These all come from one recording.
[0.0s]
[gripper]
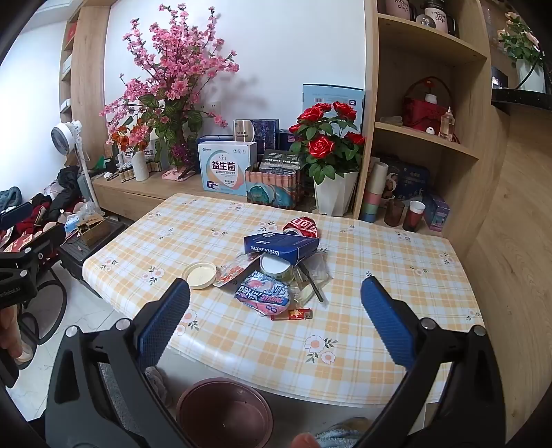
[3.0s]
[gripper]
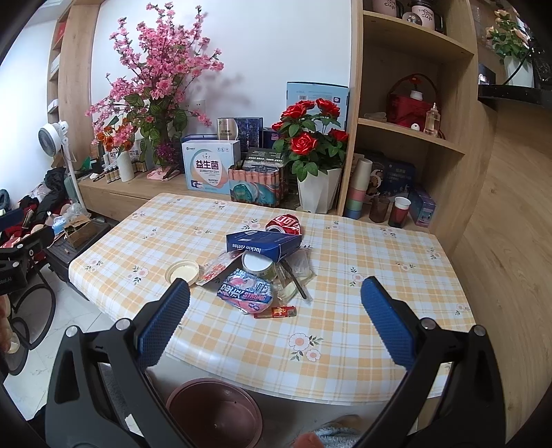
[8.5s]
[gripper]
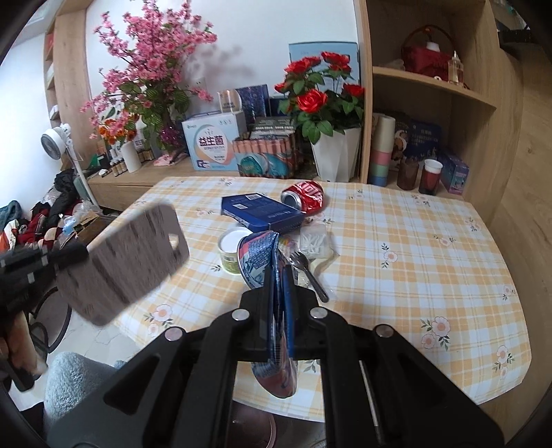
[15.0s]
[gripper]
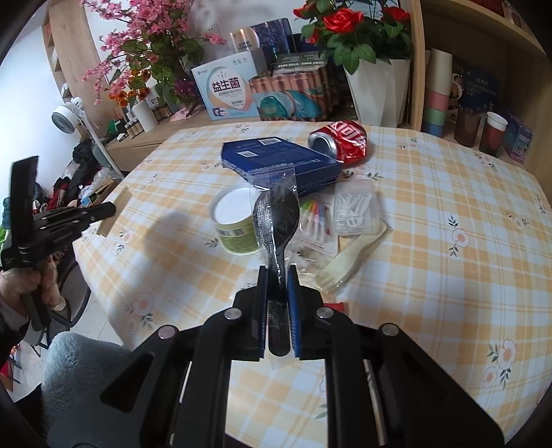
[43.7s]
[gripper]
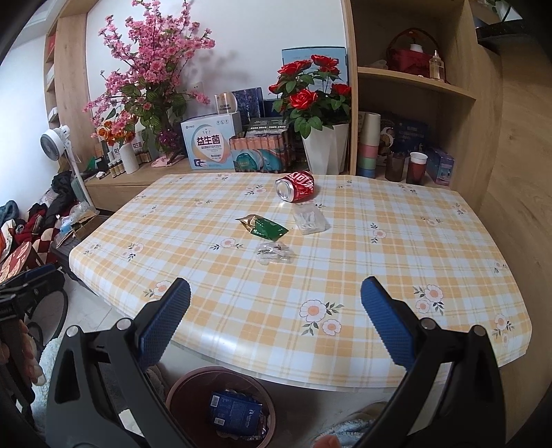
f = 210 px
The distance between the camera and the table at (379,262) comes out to 35.2 centimetres.
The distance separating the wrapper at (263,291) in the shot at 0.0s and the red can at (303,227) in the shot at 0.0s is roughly 26.1 centimetres.
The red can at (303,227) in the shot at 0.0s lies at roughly 63.0 centimetres from the camera.
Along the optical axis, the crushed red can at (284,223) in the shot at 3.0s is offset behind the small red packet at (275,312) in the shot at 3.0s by 22.6 centimetres.
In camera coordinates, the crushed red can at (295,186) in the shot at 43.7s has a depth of 52.3 centimetres.
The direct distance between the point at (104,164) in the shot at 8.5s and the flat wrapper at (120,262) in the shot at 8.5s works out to 174.7 centimetres.
